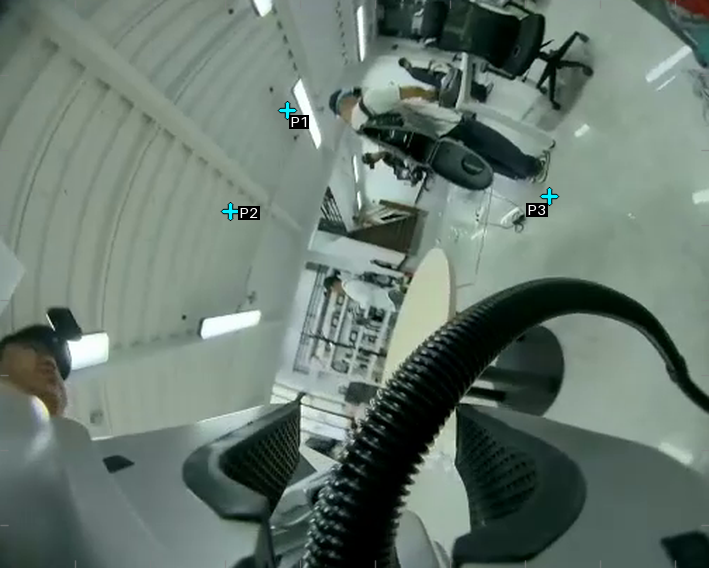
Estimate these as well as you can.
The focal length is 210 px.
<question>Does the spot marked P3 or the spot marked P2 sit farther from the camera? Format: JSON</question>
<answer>{"result": "spot marked P2"}</answer>
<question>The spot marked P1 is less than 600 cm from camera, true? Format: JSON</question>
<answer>{"result": true}</answer>
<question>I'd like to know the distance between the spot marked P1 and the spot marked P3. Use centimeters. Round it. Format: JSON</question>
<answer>{"result_cm": 328}</answer>
